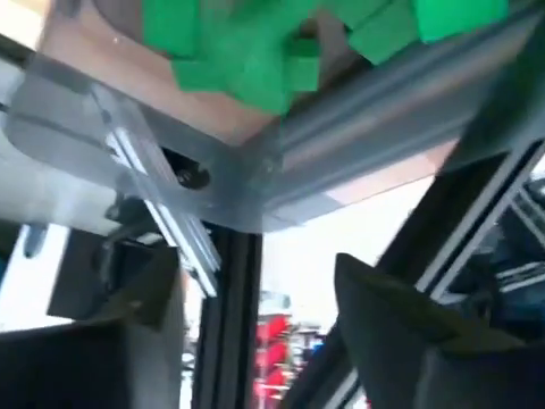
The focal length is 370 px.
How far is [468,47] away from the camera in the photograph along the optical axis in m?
0.151

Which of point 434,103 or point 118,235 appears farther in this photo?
point 118,235

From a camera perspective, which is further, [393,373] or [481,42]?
[481,42]

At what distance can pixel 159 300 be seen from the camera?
0.242ft

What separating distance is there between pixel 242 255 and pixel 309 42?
13.1 centimetres

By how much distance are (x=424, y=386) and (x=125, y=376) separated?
52mm

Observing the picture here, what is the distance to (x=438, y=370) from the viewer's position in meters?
0.062

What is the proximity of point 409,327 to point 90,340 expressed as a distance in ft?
0.185

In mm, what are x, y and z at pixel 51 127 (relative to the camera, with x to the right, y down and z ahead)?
(-92, -32, 148)

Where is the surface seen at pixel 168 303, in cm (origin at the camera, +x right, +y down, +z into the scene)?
(-2.1, 2.0, 7.3)

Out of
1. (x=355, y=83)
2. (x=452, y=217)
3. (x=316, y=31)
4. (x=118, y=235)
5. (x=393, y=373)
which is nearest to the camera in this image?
(x=393, y=373)

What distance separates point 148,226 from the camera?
407mm

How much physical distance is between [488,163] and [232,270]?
0.154m

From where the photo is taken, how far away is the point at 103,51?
7.59 inches

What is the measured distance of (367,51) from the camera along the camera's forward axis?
0.175 meters

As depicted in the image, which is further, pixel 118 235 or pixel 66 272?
pixel 66 272

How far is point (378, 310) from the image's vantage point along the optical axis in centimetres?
8.3

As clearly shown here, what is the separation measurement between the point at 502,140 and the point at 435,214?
0.034 meters

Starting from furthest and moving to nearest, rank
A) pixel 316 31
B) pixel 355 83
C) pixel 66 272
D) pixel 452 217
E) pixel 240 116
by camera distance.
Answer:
pixel 66 272, pixel 240 116, pixel 355 83, pixel 316 31, pixel 452 217

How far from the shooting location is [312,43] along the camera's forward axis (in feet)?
0.566

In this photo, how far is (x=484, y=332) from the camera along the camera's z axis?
0.226ft

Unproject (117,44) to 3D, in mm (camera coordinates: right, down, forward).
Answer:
(-81, -83, 187)

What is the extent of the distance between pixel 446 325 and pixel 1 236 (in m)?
2.884
